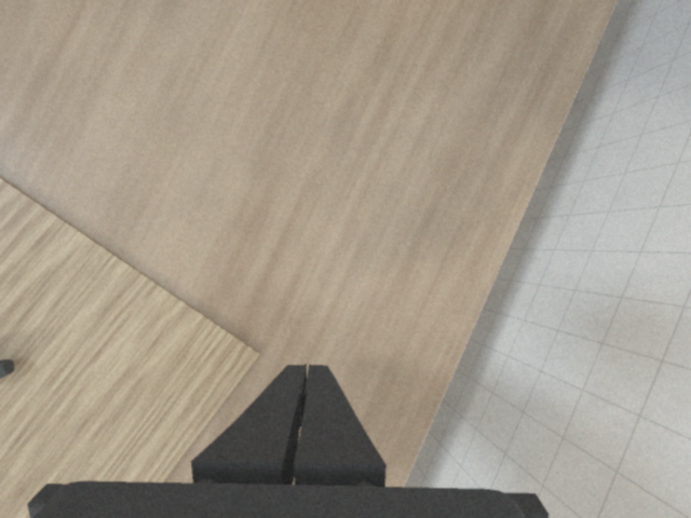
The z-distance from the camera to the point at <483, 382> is 243 mm.
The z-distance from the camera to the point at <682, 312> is 160 mm.
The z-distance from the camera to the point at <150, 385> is 145 mm.
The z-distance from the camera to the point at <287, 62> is 156 mm.
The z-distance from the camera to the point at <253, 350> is 156 mm.
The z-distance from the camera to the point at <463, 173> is 182 mm.
